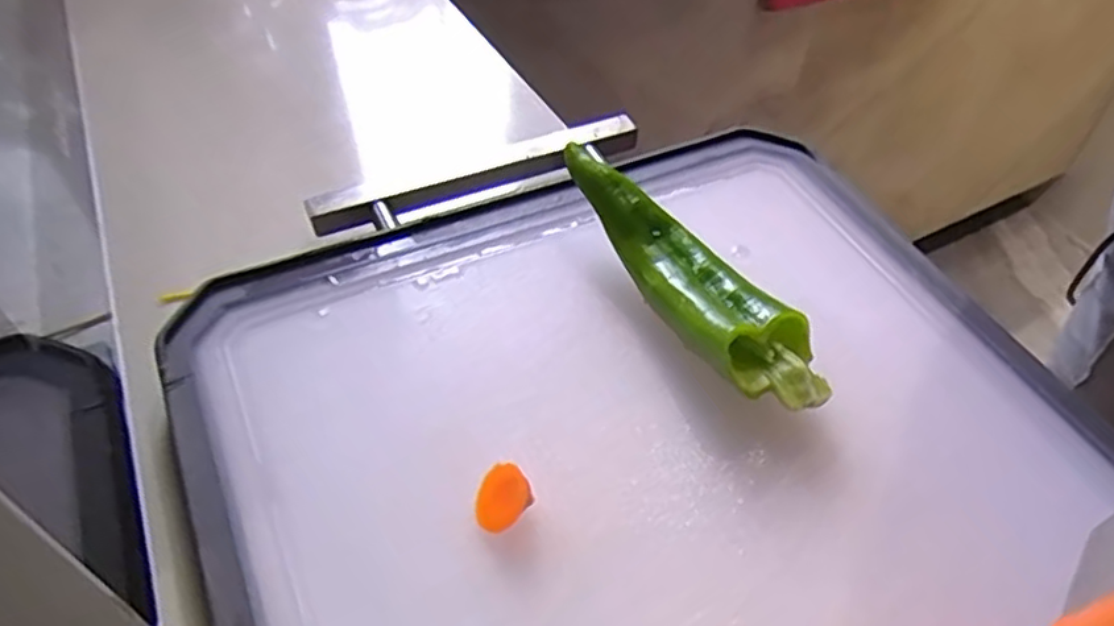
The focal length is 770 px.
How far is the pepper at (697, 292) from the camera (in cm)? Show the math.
Opposite edges: (574, 180), (829, 385)
Real span ≈ 11.4 cm
Span in pixels = √((829 − 574)² + (385 − 180)²) = 327 px
Depth = focal length × real span / span in pixels = 770 × 11.4 / 327 = 26.8 cm
